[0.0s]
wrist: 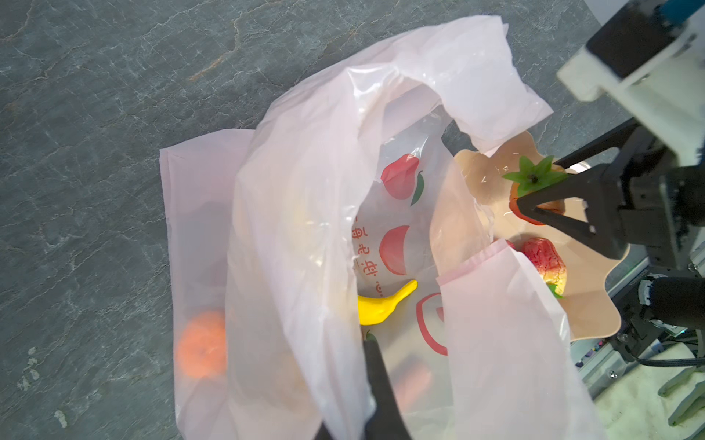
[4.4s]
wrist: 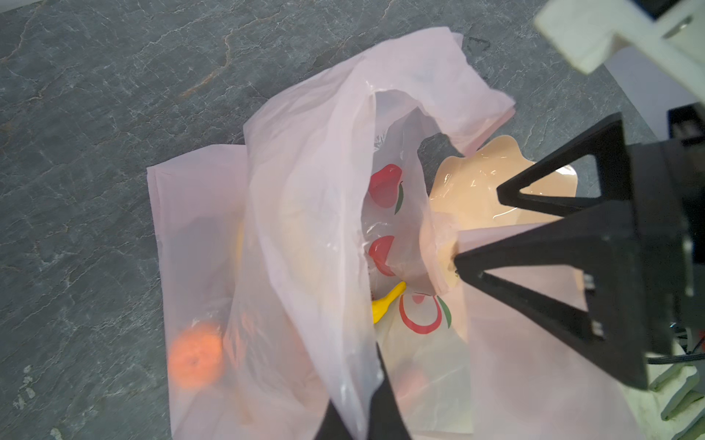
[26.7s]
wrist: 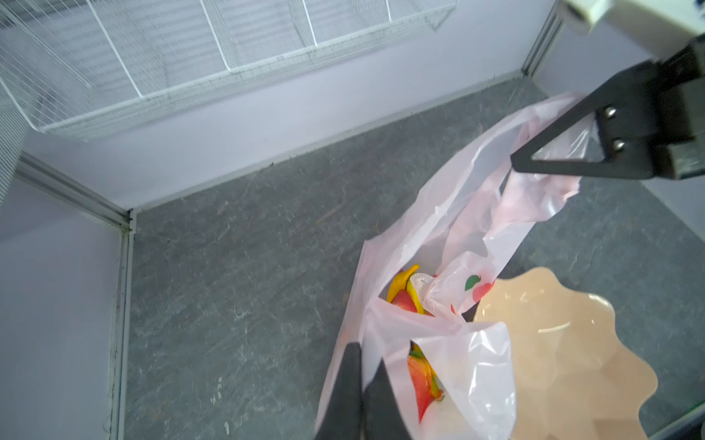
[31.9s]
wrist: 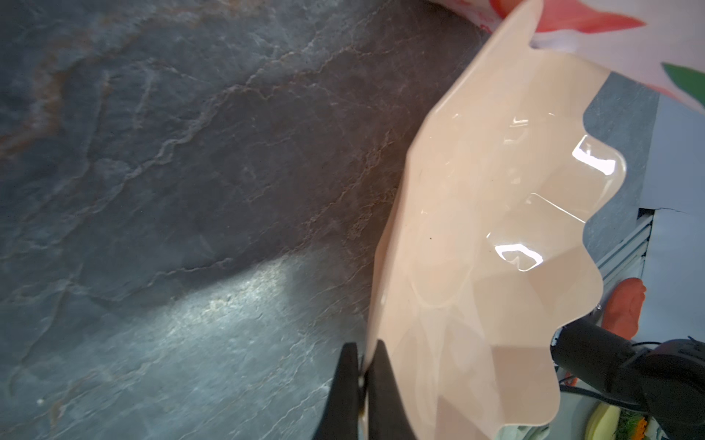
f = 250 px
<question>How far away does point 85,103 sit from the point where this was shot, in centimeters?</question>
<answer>9.1 centimeters</answer>
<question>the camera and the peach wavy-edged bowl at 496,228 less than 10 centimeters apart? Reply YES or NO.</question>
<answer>NO</answer>
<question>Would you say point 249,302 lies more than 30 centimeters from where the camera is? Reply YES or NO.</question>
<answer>NO</answer>
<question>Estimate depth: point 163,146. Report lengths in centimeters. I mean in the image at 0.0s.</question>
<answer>30.1 centimeters</answer>
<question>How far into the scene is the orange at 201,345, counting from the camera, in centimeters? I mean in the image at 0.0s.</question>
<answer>26.8 centimeters</answer>
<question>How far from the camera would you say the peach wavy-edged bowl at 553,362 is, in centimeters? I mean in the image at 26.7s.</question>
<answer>40.7 centimeters</answer>
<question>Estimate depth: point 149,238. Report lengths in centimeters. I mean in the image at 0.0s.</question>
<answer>28.1 centimeters</answer>
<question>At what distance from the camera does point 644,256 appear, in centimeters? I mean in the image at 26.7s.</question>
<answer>47.6 centimeters</answer>
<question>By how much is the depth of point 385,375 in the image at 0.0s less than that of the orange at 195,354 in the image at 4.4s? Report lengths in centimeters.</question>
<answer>19.6 centimeters</answer>
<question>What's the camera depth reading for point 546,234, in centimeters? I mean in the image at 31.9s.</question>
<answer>20.3 centimeters</answer>
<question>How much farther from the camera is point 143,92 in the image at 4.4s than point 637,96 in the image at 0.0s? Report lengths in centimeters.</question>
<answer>17.8 centimeters</answer>
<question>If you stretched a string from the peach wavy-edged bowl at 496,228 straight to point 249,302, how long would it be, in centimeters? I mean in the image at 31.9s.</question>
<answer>18.6 centimeters</answer>
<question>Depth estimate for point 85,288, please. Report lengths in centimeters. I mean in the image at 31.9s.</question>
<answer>10.1 centimeters</answer>
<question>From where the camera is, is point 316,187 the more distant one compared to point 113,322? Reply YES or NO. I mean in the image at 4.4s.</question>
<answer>NO</answer>
